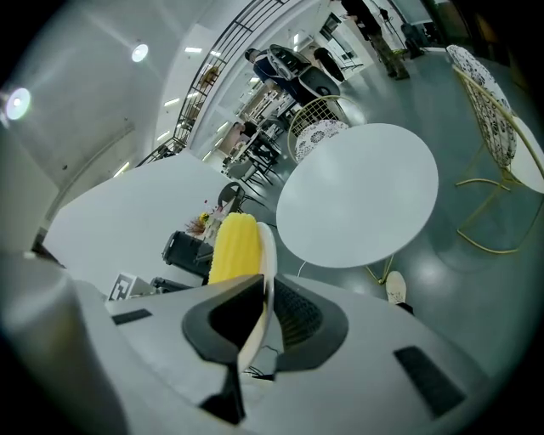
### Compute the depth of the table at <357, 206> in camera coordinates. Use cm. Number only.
26.7

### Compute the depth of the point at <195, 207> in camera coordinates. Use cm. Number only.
269.9

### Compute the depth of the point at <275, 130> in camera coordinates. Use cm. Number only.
405.0

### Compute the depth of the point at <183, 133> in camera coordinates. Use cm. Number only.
451.3

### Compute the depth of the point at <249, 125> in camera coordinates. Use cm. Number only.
277.7

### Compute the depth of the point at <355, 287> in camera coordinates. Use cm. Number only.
64.9

